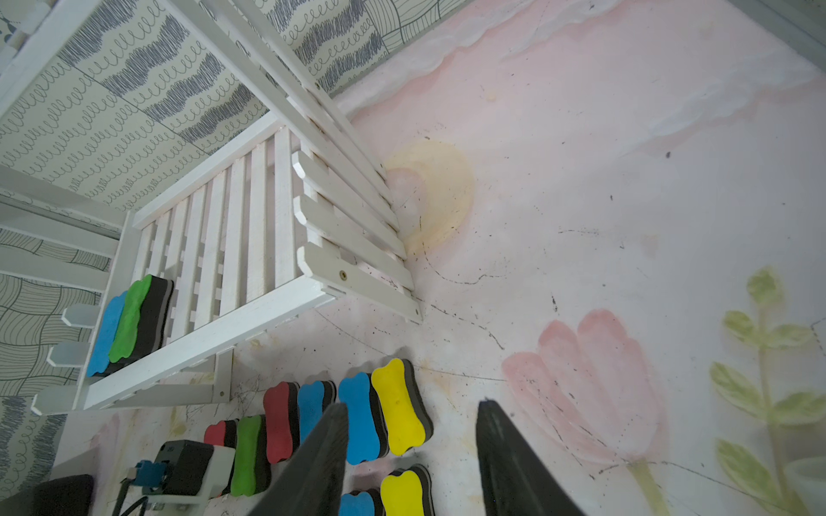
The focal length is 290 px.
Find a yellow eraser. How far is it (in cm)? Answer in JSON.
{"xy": [405, 418], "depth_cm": 25.6}
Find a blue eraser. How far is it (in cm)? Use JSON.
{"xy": [357, 394], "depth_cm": 28.5}
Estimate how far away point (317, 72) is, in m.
0.510
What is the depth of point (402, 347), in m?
0.303
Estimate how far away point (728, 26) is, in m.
0.267
